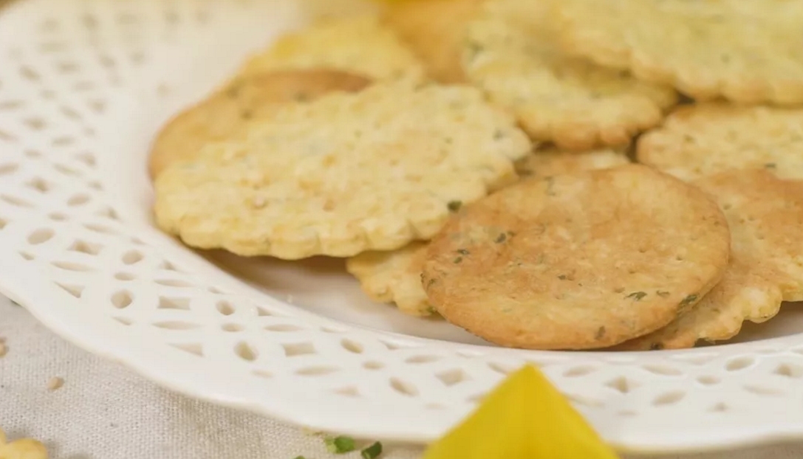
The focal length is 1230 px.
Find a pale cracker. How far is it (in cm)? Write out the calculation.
Position in the image: (341, 173)
Opposite edges: (158, 214), (521, 134)
Apparent size = √((521 - 158)² + (214 - 134)²) = 372 px
Physical size ≈ 6.2 cm
Distance = focal length · physical size / apparent size = 1230 · 6.2 / 372 = 20.5 cm
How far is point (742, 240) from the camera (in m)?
0.190
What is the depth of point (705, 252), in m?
0.179
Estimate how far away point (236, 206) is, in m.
0.199
